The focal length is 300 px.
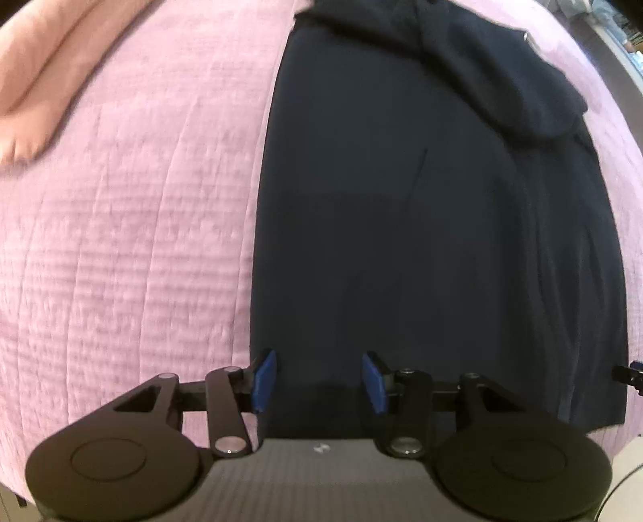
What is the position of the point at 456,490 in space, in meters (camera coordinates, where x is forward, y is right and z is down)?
(0.041, 0.026, 0.042)

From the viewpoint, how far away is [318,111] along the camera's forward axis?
17.9 centimetres

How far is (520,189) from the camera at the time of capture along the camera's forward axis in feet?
0.65

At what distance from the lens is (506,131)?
218 millimetres

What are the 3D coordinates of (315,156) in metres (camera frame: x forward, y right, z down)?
(0.171, -0.004, -0.072)

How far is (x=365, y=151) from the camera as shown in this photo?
0.18 meters

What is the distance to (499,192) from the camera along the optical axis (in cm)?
19.5

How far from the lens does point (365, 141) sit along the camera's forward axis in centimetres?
17.8

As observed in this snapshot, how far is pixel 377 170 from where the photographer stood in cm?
17.4

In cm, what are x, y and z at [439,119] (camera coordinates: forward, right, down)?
(19.8, 9.3, -12.4)

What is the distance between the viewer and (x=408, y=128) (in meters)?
0.19

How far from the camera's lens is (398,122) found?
18.7 centimetres
